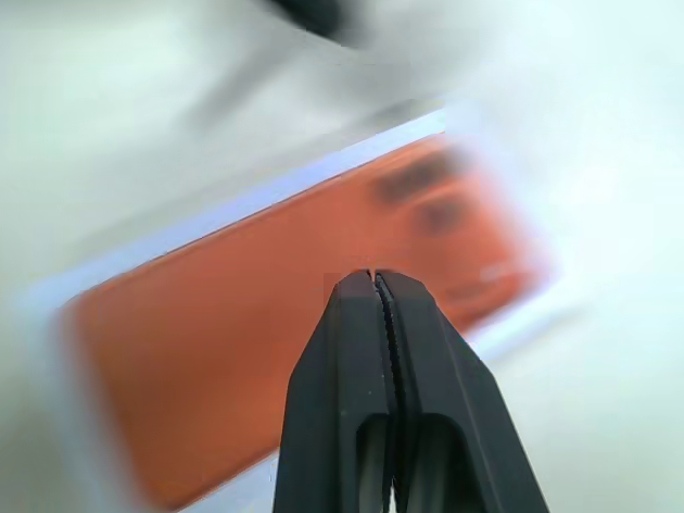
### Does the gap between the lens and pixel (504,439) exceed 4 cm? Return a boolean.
true

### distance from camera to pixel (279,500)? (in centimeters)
5.2 cm

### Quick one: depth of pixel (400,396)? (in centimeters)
6.4 cm

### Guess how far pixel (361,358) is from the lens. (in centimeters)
6.6 cm

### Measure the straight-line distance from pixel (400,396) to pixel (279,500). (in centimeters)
2.2 cm

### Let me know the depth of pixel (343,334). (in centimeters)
6.9 cm

